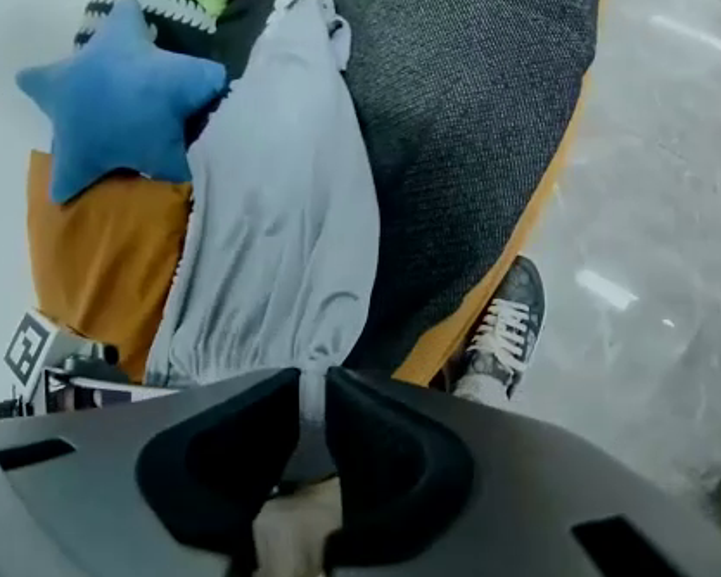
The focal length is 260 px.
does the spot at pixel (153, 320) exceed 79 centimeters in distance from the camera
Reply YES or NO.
NO

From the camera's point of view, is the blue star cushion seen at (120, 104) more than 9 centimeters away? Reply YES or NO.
YES

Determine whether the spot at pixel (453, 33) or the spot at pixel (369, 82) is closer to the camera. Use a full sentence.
Depth-wise, of the spot at pixel (453, 33) and the spot at pixel (369, 82), the nearer is the spot at pixel (453, 33).

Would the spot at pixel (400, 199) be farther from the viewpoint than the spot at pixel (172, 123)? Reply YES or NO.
NO

